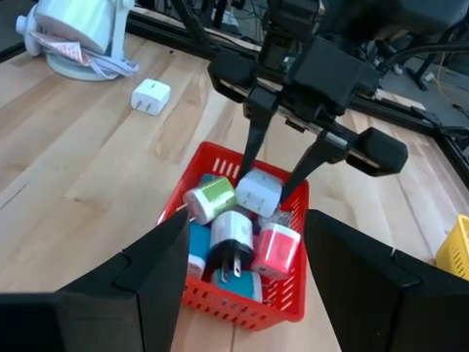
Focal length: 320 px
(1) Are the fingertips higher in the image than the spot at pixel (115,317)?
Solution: yes
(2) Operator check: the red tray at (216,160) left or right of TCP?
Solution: left
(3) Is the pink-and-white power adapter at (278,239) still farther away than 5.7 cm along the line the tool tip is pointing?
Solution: yes
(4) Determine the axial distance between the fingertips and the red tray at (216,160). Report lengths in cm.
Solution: about 19.9 cm
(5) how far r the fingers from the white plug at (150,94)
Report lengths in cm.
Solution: about 35.0 cm
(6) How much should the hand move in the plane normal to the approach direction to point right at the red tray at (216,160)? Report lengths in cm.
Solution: left by 1.9 cm; down by 4.2 cm
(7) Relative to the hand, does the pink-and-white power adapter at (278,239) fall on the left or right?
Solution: right
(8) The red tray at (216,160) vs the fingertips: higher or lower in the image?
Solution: higher
